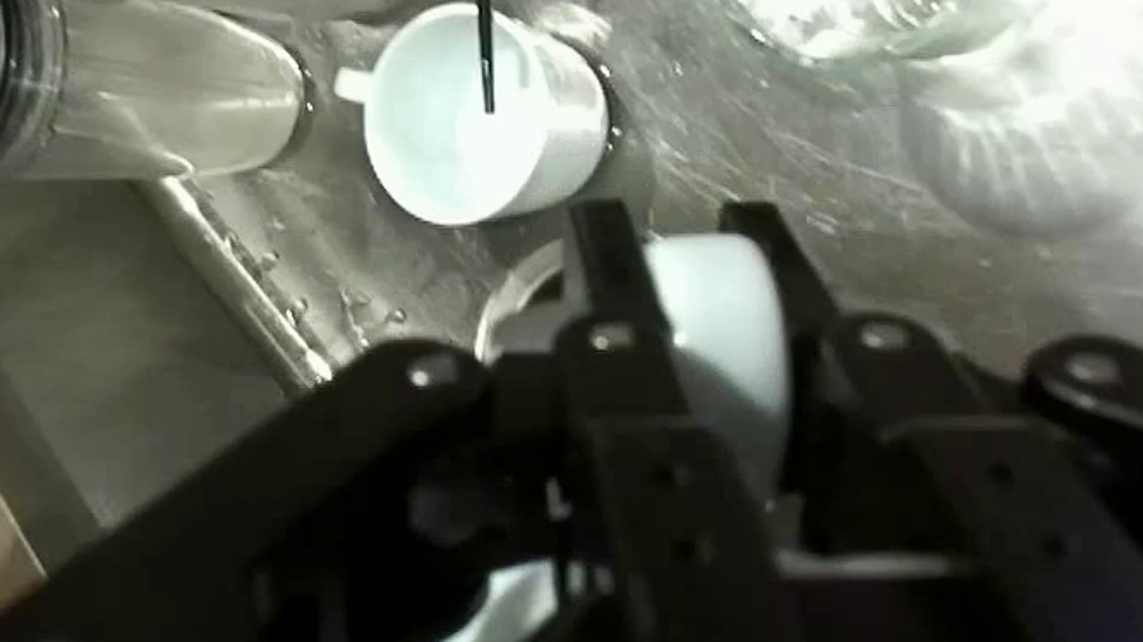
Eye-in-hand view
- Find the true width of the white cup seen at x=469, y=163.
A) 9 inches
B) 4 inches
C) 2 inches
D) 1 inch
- B
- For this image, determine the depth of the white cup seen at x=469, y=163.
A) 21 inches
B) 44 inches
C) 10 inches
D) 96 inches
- A
